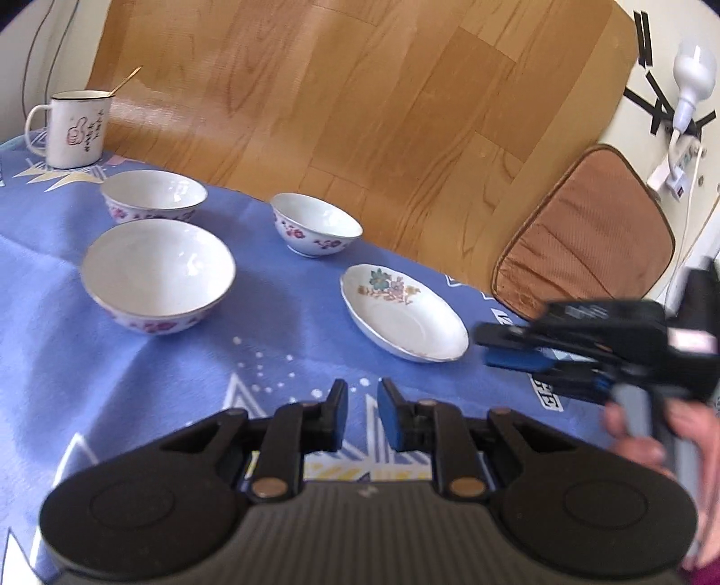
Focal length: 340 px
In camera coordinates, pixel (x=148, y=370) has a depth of 14 centimetres.
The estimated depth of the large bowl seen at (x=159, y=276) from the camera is 17 centimetres.
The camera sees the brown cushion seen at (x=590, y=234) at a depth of 44 centimetres.
